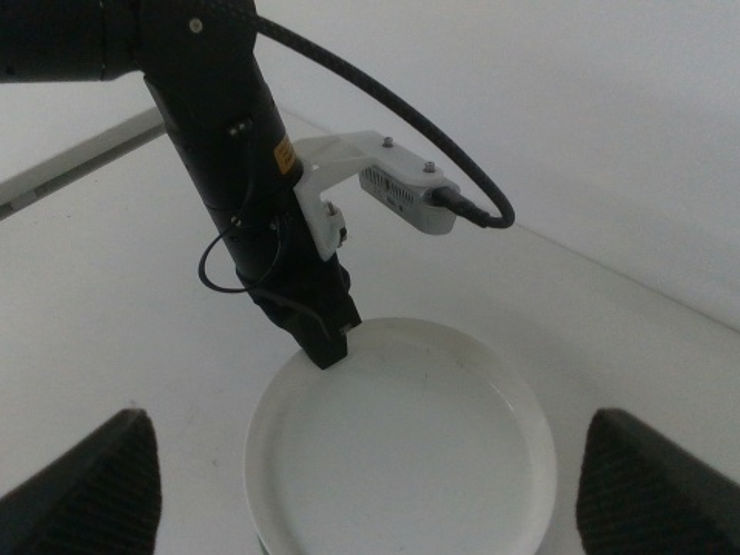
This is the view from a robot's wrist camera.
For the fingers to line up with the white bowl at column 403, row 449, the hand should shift forty-two millimetres right.
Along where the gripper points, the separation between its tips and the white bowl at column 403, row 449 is three hundred thirty millimetres.
